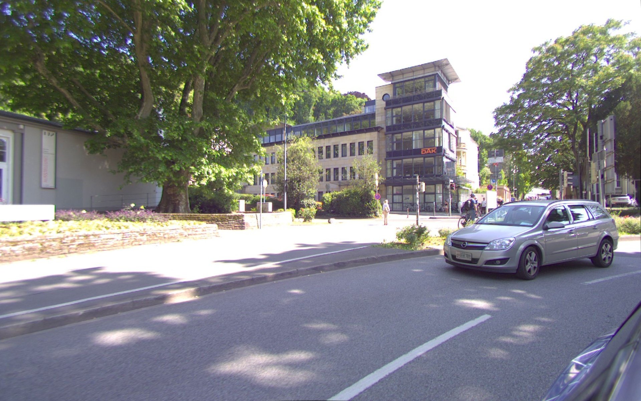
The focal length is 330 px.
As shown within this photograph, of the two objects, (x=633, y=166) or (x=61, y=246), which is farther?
(x=633, y=166)

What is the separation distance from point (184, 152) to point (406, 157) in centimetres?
3064

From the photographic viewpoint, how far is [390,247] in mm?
9481

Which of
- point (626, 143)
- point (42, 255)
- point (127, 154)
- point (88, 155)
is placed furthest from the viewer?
point (626, 143)

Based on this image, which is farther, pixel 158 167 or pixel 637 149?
pixel 637 149

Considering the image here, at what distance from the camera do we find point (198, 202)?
77.1 ft

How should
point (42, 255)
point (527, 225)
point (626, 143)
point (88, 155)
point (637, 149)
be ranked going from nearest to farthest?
point (527, 225) < point (42, 255) < point (88, 155) < point (637, 149) < point (626, 143)

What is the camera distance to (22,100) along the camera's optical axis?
644 inches

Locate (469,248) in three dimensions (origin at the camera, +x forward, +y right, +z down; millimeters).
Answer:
(6633, 3074, 1005)

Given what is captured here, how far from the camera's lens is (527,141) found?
36.3 m

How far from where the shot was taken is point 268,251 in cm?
898

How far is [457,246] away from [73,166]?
2201 cm

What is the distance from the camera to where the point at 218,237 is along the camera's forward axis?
12445mm

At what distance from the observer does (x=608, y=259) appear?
7.35 metres

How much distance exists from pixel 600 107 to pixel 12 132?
47883mm

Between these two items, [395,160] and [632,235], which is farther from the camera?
[395,160]

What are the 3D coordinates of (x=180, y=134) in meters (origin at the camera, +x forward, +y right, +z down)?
(20.57, -8.43, -3.71)

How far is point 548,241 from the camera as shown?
644 centimetres

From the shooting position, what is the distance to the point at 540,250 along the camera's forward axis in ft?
20.8

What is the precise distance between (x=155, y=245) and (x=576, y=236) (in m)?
10.9

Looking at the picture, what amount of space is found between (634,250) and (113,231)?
49.9 ft

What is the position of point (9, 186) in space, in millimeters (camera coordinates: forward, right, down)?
(17240, -15976, -486)

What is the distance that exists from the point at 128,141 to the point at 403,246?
574 inches
